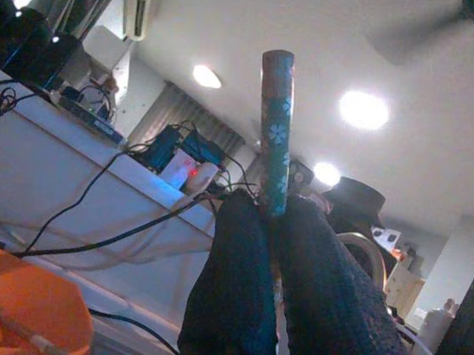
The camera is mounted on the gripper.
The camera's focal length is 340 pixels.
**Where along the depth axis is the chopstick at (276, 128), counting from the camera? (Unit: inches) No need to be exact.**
3 inches.

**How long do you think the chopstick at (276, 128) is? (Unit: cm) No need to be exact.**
4 centimetres.

